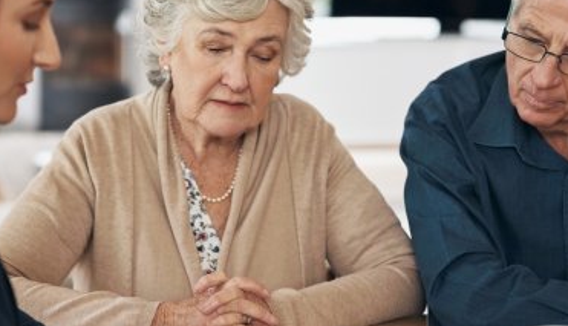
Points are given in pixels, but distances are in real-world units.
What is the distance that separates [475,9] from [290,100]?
5054mm

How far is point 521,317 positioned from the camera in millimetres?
1808

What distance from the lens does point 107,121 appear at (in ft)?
7.03

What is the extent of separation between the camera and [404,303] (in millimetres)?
1950

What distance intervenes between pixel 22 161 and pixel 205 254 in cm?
417

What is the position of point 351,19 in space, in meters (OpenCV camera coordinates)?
(0.38, -0.81, 7.73)

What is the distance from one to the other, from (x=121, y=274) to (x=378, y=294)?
416 mm

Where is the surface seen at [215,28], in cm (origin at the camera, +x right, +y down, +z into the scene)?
(-11, -21, 209)

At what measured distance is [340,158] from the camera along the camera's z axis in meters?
2.22

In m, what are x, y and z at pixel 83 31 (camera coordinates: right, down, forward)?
(-1.05, -0.69, 7.18)

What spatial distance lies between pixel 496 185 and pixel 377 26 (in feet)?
18.7

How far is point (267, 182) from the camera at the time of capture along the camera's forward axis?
2.18m

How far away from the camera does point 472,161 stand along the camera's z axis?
80.3 inches

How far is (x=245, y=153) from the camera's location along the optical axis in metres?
2.19

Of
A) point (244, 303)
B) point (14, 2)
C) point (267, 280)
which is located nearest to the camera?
point (14, 2)

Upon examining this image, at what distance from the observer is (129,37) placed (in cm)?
732

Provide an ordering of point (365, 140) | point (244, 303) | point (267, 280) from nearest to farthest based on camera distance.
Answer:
point (244, 303)
point (267, 280)
point (365, 140)

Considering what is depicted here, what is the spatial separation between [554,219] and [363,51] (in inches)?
208

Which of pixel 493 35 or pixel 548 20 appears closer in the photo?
pixel 548 20

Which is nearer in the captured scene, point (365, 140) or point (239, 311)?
point (239, 311)

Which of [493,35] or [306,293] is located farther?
[493,35]

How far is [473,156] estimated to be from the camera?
2.05 meters

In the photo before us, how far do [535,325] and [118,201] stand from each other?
0.66 meters
